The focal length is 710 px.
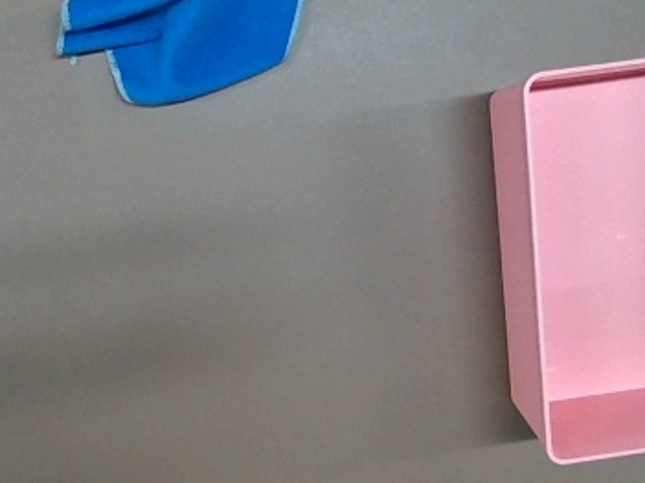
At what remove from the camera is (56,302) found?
2.081ft

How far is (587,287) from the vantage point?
2.264 feet

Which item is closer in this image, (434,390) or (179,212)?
(179,212)

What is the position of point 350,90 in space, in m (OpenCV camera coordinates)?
(0.023, -0.133, 0.637)

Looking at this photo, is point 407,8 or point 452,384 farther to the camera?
point 452,384

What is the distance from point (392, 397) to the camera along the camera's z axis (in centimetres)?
68.9

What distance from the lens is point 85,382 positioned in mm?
650

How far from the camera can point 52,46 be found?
1.962ft

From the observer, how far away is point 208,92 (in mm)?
620

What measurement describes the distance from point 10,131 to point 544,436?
529mm

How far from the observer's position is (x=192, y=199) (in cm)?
63.5

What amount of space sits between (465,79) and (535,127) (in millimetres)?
77

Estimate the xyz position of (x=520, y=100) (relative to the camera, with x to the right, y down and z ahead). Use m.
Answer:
(0.152, -0.109, 0.569)

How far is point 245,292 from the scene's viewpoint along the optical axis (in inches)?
25.77

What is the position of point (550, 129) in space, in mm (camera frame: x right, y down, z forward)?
(202, -100, 661)

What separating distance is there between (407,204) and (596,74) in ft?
0.619

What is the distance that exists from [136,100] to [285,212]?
0.542ft

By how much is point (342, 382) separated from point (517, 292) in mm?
180

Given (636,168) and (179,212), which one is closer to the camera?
(179,212)

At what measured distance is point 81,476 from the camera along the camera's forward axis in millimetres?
665

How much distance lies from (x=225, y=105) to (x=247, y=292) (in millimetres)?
171
